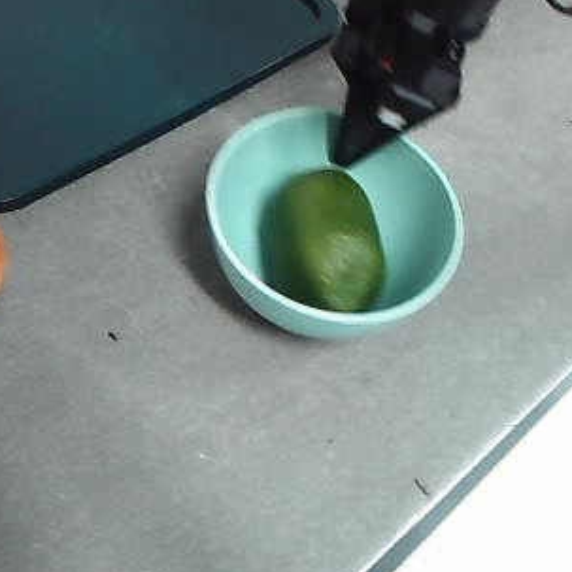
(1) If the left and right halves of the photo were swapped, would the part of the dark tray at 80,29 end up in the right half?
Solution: Yes
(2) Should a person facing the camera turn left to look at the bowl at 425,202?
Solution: Yes
